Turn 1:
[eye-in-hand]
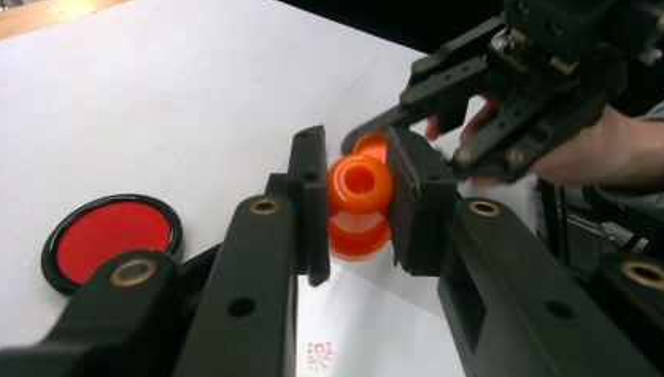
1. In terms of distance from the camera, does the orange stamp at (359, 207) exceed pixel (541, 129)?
nope
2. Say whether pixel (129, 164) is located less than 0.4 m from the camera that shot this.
yep
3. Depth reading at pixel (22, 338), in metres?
0.163 m, roughly.
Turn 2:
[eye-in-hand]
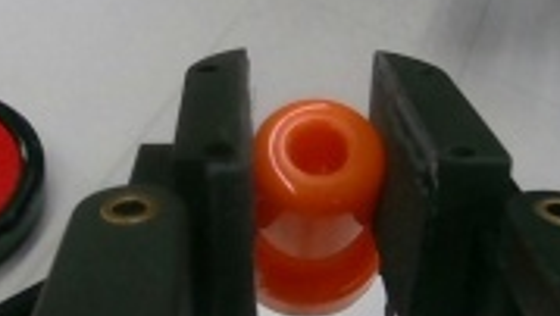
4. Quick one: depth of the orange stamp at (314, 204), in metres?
About 0.093 m.
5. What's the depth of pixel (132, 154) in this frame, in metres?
0.221 m or so.
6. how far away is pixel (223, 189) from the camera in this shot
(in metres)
Maybe 0.077 m.
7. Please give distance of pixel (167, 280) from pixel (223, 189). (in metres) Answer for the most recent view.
The distance is about 0.016 m.
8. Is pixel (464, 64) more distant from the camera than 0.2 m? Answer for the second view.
yep
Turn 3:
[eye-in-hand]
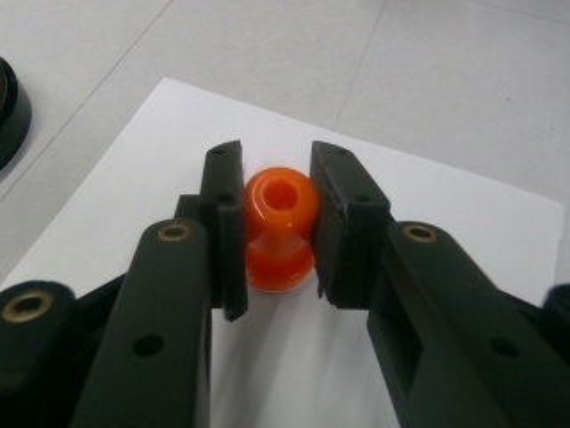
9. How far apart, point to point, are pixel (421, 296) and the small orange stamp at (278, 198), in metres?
~0.045 m
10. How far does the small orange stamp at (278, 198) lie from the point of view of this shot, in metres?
Estimated at 0.096 m.
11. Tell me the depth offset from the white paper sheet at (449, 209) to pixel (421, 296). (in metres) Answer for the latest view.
That's about -0.068 m.
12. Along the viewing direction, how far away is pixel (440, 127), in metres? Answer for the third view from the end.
The depth is 0.207 m.
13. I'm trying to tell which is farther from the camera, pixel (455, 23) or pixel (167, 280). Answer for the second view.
Pixel (455, 23) is the farther one.
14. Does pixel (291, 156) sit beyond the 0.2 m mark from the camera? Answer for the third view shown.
nope
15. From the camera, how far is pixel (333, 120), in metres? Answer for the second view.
It's about 0.095 m away.
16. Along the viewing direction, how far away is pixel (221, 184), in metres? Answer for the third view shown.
0.080 m or so.
